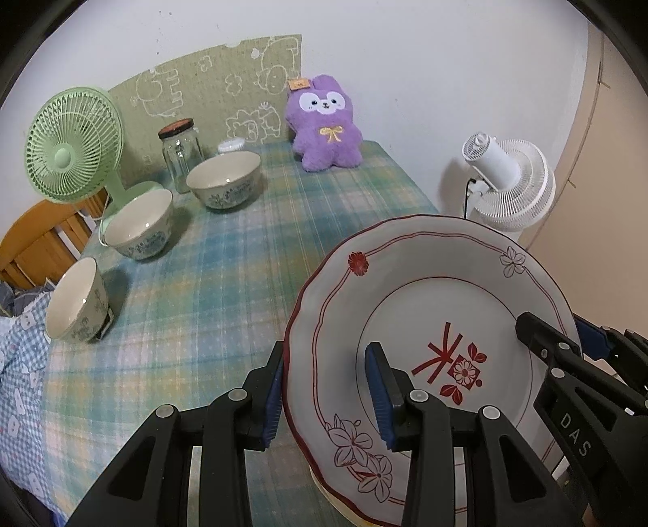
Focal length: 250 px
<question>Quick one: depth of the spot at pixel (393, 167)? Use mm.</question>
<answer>Approx. 459 mm</answer>
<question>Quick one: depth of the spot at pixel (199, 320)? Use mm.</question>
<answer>Approx. 257 mm</answer>
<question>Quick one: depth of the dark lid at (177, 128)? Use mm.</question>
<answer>Approx. 315 mm</answer>
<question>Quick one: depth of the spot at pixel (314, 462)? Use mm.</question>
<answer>Approx. 77 mm</answer>
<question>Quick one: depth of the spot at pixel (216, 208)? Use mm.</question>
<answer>Approx. 347 mm</answer>
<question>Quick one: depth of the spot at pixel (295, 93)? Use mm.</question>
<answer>Approx. 384 mm</answer>
